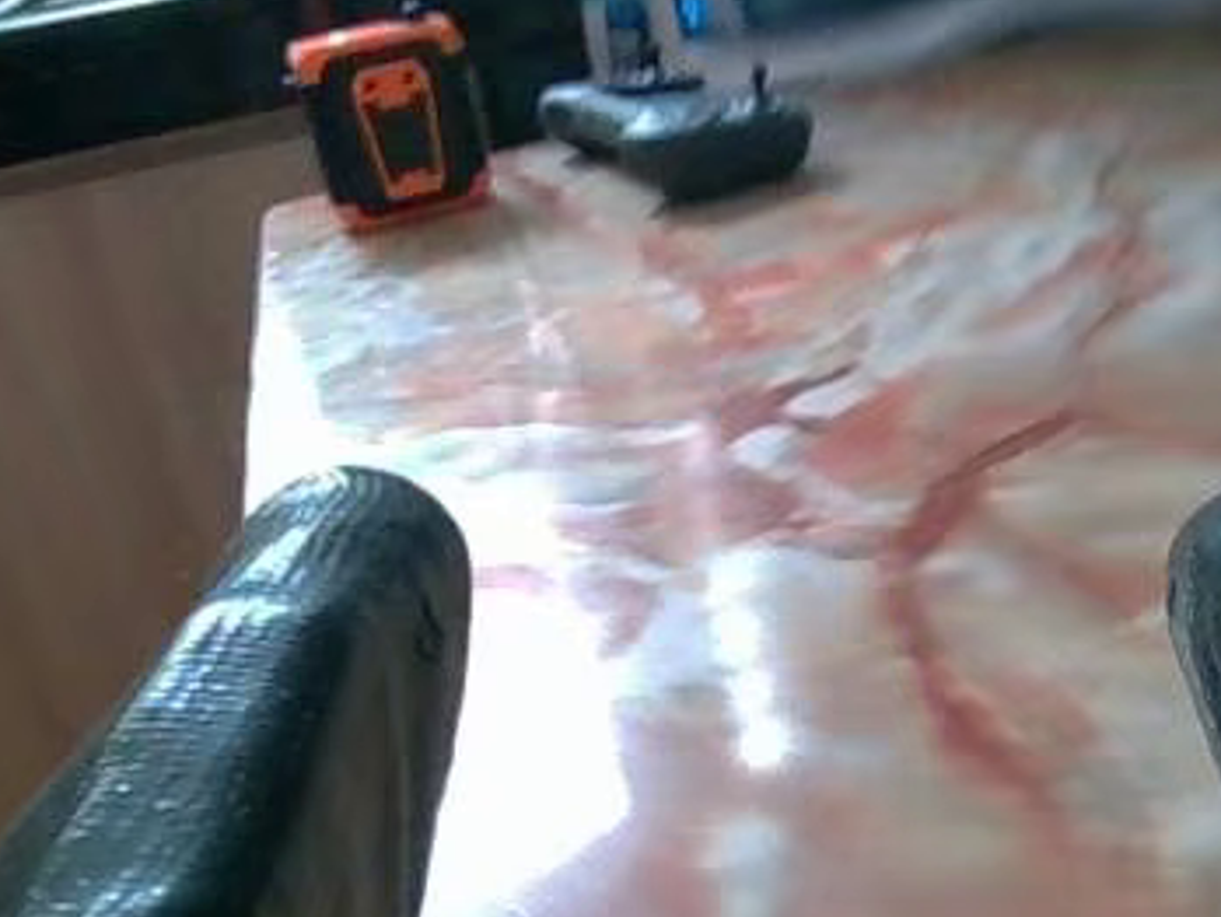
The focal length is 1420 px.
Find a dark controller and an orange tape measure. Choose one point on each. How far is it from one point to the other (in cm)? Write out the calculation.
Dark controller: pixel (690, 134), depth ≈ 61.0 cm
Orange tape measure: pixel (376, 113), depth ≈ 63.5 cm
Difference across the image ≈ 14.3 cm
Depth difference = 63.5 - 61.0 = 2.5 cm
Distance = √(difference across the image² + depth difference²) = √(14.3² + 2.5²) = 14.5 cm
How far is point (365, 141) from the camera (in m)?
0.636
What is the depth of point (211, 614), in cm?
7.8
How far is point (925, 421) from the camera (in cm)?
36.8
